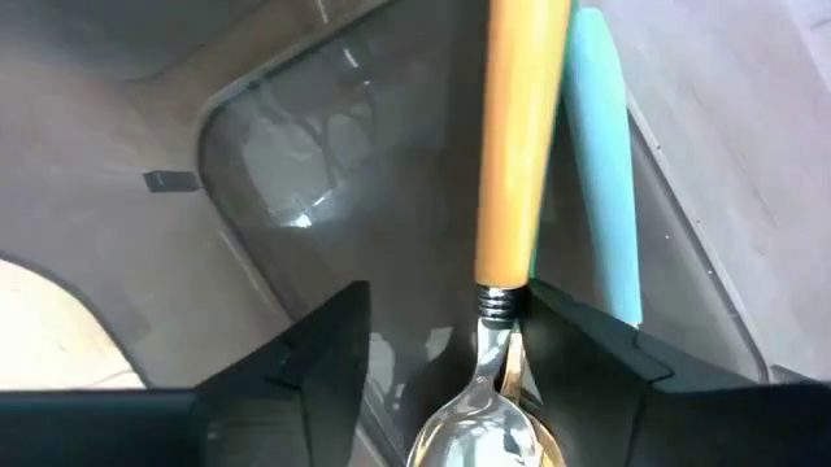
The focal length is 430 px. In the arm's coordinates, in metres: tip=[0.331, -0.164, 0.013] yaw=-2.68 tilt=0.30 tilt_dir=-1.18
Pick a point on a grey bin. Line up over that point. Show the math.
Grey bin: pixel (299, 169)
Going straight down, the gripper lands at: (447, 287)
Error right in the picture ≈ -0.043 m
Error up in the picture ≈ 0.036 m
Picture right, in the arm's axes = (cos(yaw), sin(yaw)) = (cos(-2.68), sin(-2.68)) = (-0.895, -0.445)
Picture up, in the arm's axes = (-sin(yaw), cos(yaw)) = (0.445, -0.895)
Move = error right · picture right + error up · picture up = -0.043 · (-0.895, -0.445) + 0.036 · (0.445, -0.895) = (0.055, -0.013) m
Goal = tip + move = (0.331, -0.164) + (0.055, -0.013) = (0.386, -0.177) m
Length of the move = √(0.055² + (-0.013)²) = 0.057 m
Lined up before the move (within 0.02 m)? 0.057 ≥ 0.02, so no
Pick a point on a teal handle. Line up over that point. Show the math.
Teal handle: pixel (604, 169)
Going straight down, the gripper lands at: (447, 287)
Error right in the picture ≈ 0.040 m
Error up in the picture ≈ 0.035 m
Picture right, in the arm's axes = (cos(yaw), sin(yaw)) = (cos(-2.68), sin(-2.68)) = (-0.895, -0.445)
Picture up, in the arm's axes = (-sin(yaw), cos(yaw)) = (0.445, -0.895)
Move = error right · picture right + error up · picture up = 0.040 · (-0.895, -0.445) + 0.035 · (0.445, -0.895) = (-0.020, -0.049) m
Goal = tip + move = (0.331, -0.164) + (-0.020, -0.049) = (0.311, -0.213) m
Length of the move = √((-0.020)² + (-0.049)²) = 0.053 m
Lined up before the move (within 0.02 m)? 0.053 ≥ 0.02, so no
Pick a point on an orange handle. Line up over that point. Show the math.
Orange handle: pixel (520, 143)
Going straight down, the gripper lands at: (447, 287)
Error right in the picture ≈ 0.012 m
Error up in the picture ≈ 0.038 m
Picture right, in the arm's axes = (cos(yaw), sin(yaw)) = (cos(-2.68), sin(-2.68)) = (-0.895, -0.445)
Picture up, in the arm's axes = (-sin(yaw), cos(yaw)) = (0.445, -0.895)
Move = error right · picture right + error up · picture up = 0.012 · (-0.895, -0.445) + 0.038 · (0.445, -0.895) = (0.006, -0.039) m
Goal = tip + move = (0.331, -0.164) + (0.006, -0.039) = (0.337, -0.203) m
Length of the move = √(0.006² + (-0.039)²) = 0.039 m
Lined up before the move (within 0.02 m)? 0.039 ≥ 0.02, so no
